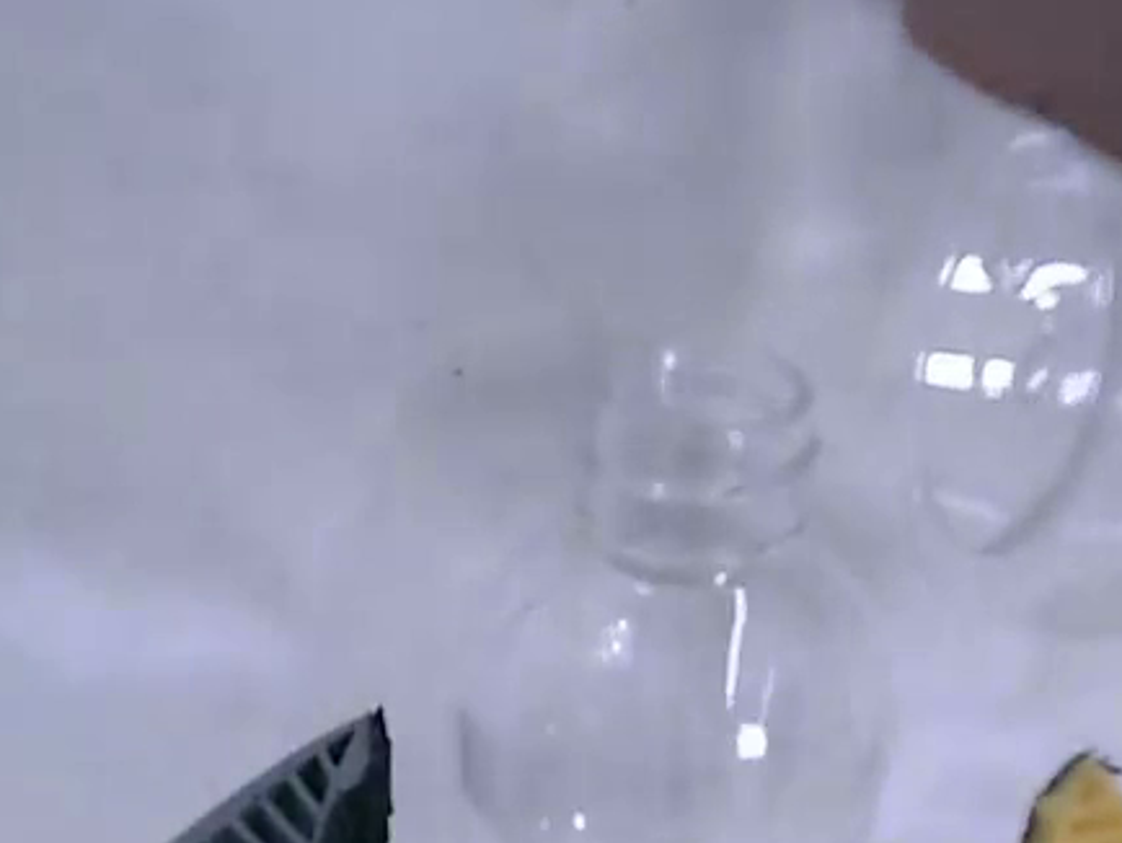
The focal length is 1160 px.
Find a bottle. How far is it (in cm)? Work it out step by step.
Location: (670, 738)
Edge pixels: (464, 769), (875, 769)
Apparent size = 875 - 464 = 411 px
Real size ≈ 5.1 cm
Distance from the camera = focal length × real size / apparent size = 1160 × 5.1 / 411 = 14.4 cm
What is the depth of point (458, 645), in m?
0.137
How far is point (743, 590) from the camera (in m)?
0.132
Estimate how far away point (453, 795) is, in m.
0.150
